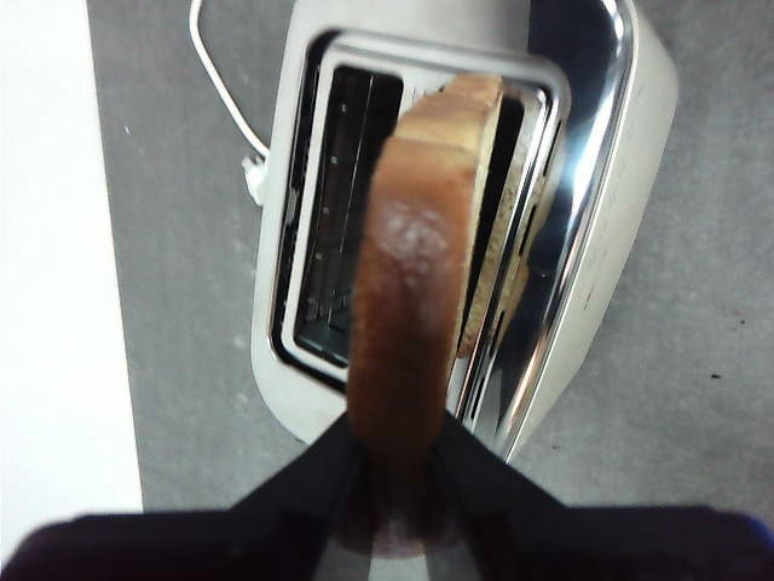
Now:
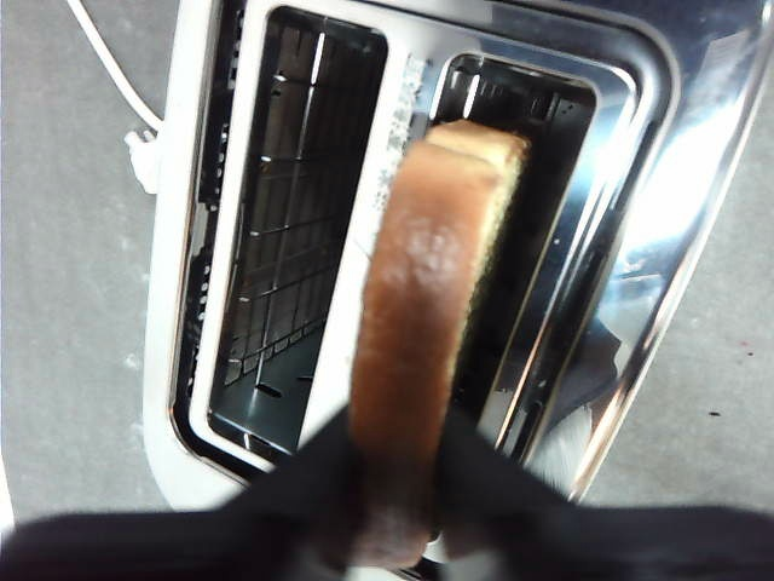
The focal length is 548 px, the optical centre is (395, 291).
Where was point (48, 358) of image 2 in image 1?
[177, 342]
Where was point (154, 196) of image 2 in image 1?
[261, 207]
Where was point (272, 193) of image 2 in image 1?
[339, 184]
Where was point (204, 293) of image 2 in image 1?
[294, 252]
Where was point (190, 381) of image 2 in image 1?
[284, 314]
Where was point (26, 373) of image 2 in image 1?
[158, 355]
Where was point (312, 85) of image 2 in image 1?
[365, 114]
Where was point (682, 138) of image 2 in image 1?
[575, 130]
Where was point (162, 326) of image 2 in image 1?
[267, 276]
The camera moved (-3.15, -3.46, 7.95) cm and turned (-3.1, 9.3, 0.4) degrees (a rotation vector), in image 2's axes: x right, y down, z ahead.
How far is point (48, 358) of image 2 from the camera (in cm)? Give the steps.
In image 1: (177, 342)
Lens distortion: small
Corrected for the turn = (177, 342) rotated by (3.1, -9.3, -0.4) degrees = (67, 317)
Parallax in y = 317 - 358 = -41 px
Pixels from centre = 317 - 291 = 26 px
Depth = (focal length · move down - pixels from centre · move ahead) / parallax = (548 · (-3.46) - 26 · 7.95) / (-41) = (-1896.08 - 206.7) / (-41) = -2102.78 / (-41) = 51.3 cm
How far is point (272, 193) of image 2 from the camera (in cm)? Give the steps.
In image 1: (339, 184)
Lens distortion: small
Corrected for the turn = (339, 184) rotated by (3.1, -9.3, -0.4) degrees = (245, 150)
Parallax in y = 150 - 193 = -43 px
Pixels from centre = 150 - 291 = -141 px
Depth = (focal length · move down - pixels from centre · move ahead) / parallax = (548 · (-3.46) - (-141) · 7.95) / (-43) = (-1896.08 - (-1120.95)) / (-43) = -775.13 / (-43) = 18.0 cm
